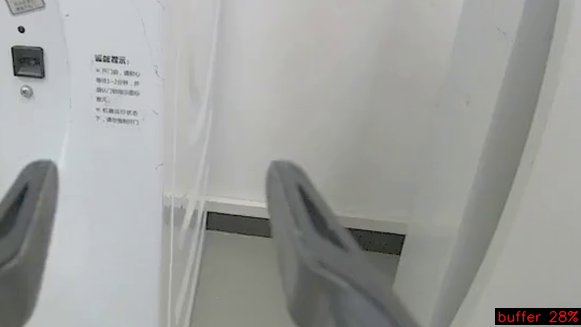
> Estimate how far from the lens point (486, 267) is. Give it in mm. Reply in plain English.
Its depth is about 604 mm.
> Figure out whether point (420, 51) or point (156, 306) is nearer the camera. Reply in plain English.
Point (156, 306) is the nearer one.
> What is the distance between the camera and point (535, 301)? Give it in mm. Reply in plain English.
About 611 mm.
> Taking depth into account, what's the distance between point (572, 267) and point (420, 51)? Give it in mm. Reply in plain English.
The distance is about 373 mm.
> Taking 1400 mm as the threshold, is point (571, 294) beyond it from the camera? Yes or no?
No.
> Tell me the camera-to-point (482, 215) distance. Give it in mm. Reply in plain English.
Estimated at 613 mm.
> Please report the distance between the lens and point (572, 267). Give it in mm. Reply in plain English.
Its depth is about 586 mm.
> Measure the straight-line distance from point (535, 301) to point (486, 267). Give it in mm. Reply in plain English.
Straight line: 59 mm.
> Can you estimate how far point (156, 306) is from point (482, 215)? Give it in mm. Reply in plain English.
I'd say 364 mm.
